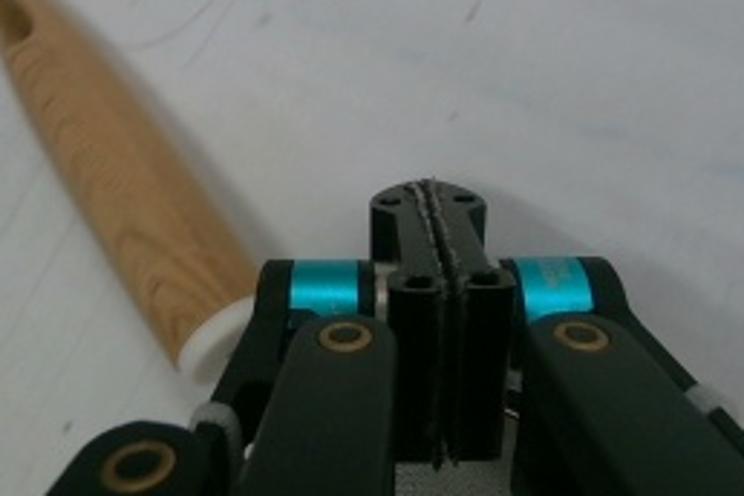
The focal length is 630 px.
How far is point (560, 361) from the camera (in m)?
0.065
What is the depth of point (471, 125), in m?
0.110
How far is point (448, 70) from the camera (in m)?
0.114
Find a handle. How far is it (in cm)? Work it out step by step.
Location: (113, 177)
Edges: (75, 201), (173, 139)
Apparent span = sqrt((173 - 75)**2 + (201 - 139)**2) = 116 px
True span ~ 2.5 cm
Depth = focal length * true span / apparent span = 630 * 2.5 / 116 = 13.6 cm
